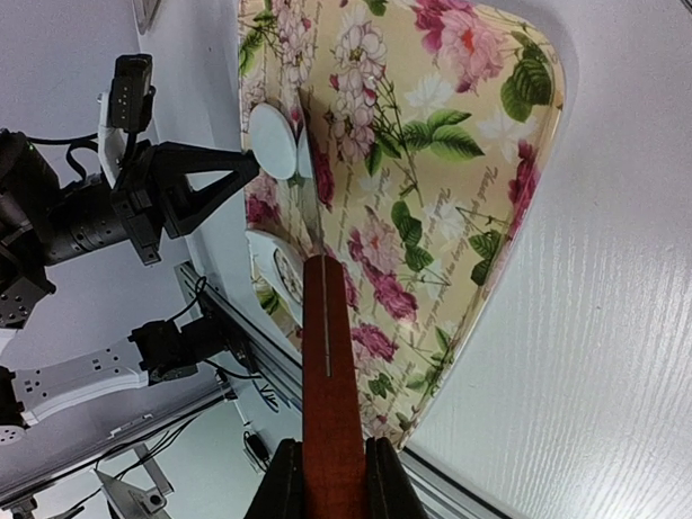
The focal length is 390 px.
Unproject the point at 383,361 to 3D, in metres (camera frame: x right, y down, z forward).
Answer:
(0.026, 0.070, 0.257)

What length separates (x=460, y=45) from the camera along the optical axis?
0.126 metres

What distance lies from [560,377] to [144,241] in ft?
0.889

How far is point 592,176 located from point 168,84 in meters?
0.504

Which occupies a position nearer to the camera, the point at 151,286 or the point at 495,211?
the point at 495,211

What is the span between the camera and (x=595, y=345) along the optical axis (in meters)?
0.129

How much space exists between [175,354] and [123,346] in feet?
0.257

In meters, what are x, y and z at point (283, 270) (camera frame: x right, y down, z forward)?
(-0.054, 0.010, 0.333)

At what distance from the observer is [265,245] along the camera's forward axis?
32.4 centimetres

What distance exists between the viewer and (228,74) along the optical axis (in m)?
0.292

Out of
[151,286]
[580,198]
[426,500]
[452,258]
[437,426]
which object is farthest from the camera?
[151,286]

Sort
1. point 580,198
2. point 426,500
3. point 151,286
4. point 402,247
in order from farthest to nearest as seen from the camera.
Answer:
1. point 151,286
2. point 426,500
3. point 402,247
4. point 580,198

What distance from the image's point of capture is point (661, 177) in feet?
0.295

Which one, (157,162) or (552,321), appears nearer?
(552,321)

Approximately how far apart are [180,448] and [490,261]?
3.362 ft

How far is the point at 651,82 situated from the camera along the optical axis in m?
0.081

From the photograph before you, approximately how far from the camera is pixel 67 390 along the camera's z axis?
398 mm

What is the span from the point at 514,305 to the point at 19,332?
30.36 inches

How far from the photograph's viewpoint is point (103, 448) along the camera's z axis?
2.152ft

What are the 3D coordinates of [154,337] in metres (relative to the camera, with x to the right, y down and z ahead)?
(-0.277, 0.113, 0.511)

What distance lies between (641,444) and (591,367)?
0.046m

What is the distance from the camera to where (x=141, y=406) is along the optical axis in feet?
2.365

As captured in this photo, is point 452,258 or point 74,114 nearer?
point 452,258
